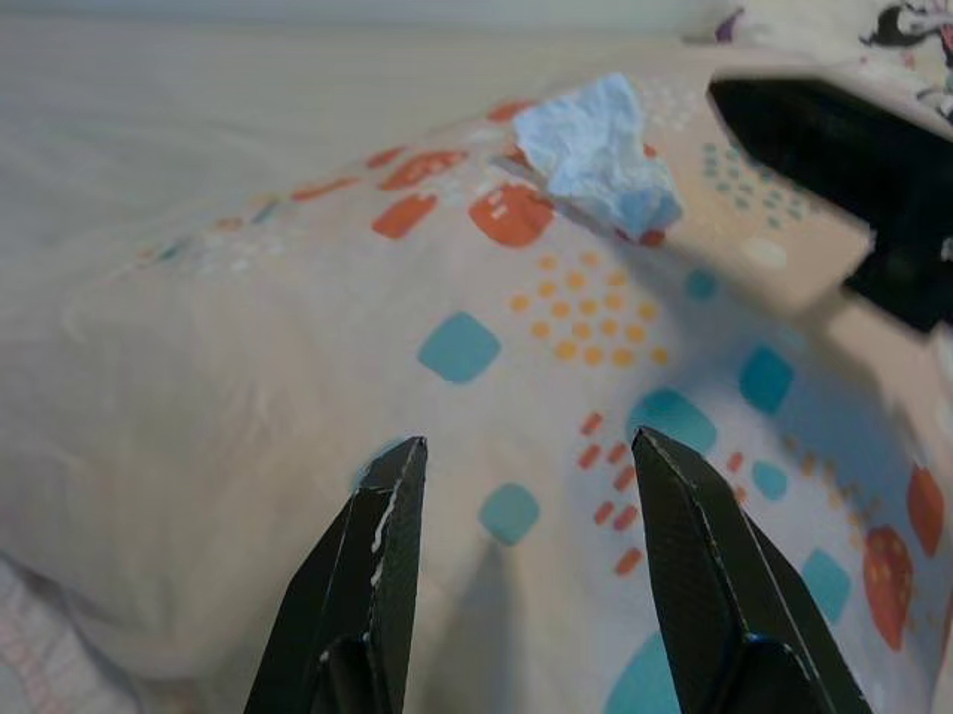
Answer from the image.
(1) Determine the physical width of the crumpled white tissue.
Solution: 1.6 inches.
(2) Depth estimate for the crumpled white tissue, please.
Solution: 9.5 inches.
